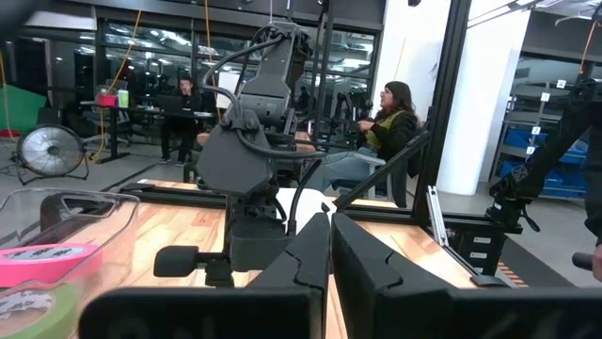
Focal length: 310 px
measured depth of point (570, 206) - 4.72 m
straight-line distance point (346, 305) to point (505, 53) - 4.93 m
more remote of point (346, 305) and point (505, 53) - point (505, 53)
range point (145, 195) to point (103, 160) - 3.50 m
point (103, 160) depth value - 3.60 m
